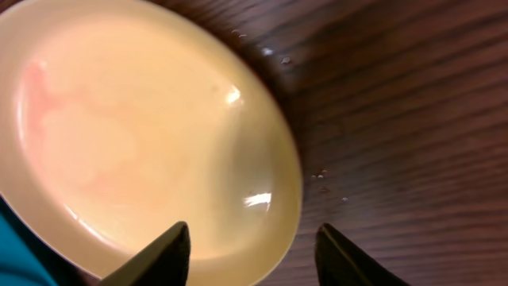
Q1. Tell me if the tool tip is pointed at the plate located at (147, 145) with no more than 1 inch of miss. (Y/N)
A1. N

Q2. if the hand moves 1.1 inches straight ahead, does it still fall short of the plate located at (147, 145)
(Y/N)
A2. Y

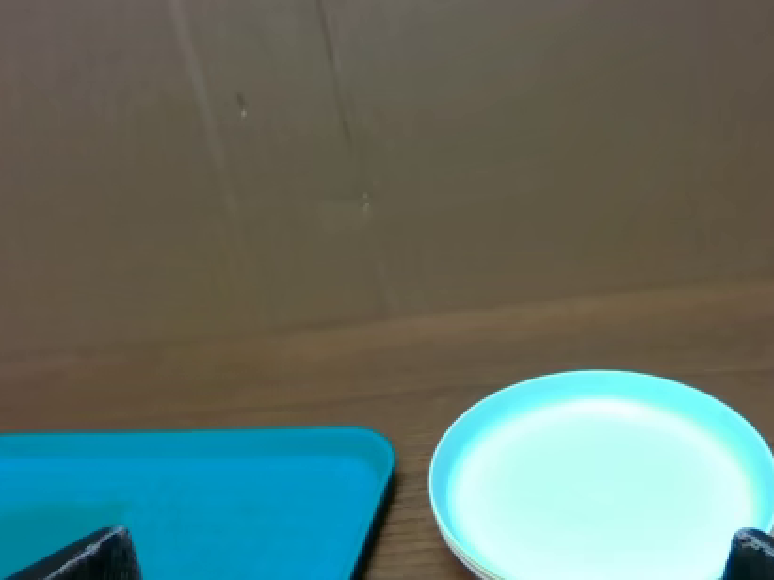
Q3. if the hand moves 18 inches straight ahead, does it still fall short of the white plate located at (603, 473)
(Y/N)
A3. N

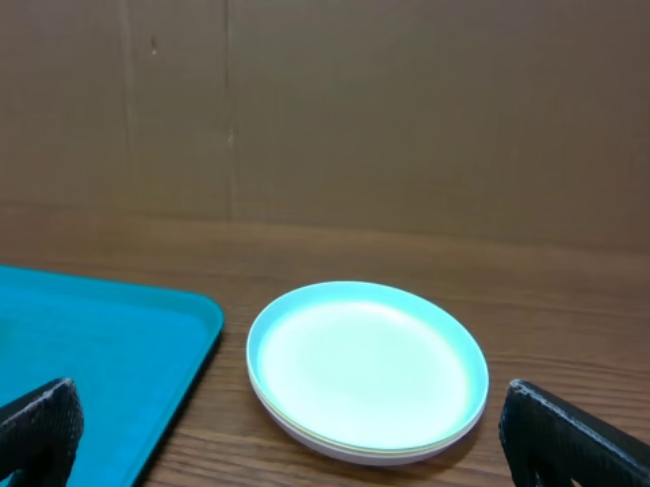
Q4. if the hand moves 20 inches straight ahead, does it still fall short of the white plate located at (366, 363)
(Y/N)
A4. N

